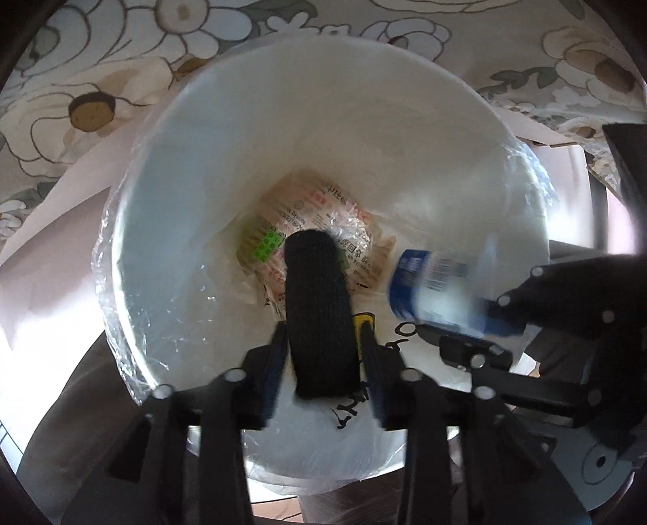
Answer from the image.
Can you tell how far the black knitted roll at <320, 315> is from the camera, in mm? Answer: Roughly 96 millimetres
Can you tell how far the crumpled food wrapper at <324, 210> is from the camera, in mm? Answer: Roughly 354 millimetres
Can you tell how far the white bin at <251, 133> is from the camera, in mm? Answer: Roughly 117 millimetres
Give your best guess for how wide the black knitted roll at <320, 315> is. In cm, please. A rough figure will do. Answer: Roughly 3 centimetres
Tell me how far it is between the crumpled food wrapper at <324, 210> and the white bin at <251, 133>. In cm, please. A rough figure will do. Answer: Roughly 24 centimetres
